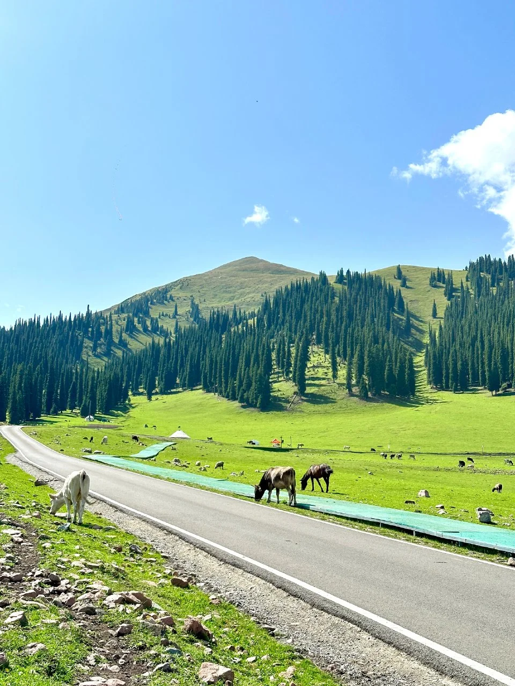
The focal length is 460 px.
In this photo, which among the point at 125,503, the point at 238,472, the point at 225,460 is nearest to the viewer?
the point at 125,503

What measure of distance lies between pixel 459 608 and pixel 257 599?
14.3 feet

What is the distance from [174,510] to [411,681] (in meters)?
16.1

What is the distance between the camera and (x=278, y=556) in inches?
545

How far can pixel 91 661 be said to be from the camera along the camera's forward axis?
246 inches

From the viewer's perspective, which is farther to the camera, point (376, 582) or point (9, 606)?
point (376, 582)

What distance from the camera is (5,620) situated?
6762 mm

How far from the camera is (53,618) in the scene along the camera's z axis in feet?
23.7

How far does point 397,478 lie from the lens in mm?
52156

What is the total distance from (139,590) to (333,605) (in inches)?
169

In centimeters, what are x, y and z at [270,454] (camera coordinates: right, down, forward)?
(205, 1748, 7131)

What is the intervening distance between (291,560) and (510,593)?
222 inches

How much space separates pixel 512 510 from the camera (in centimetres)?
2942

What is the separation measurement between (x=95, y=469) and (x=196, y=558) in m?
29.8

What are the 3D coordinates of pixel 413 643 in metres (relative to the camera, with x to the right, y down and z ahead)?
(2.76, 5.34, 8.09)

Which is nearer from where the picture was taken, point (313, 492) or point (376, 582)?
point (376, 582)

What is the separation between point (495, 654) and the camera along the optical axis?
766cm

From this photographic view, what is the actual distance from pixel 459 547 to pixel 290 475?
38.1 feet

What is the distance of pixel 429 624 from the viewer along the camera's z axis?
29.2ft

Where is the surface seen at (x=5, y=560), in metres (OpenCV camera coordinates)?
(-5.37, 4.63, 9.71)

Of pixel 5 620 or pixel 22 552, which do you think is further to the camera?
pixel 22 552

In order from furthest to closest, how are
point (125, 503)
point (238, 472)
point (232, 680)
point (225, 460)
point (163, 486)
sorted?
1. point (225, 460)
2. point (238, 472)
3. point (163, 486)
4. point (125, 503)
5. point (232, 680)

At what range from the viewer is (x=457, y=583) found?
37.7ft
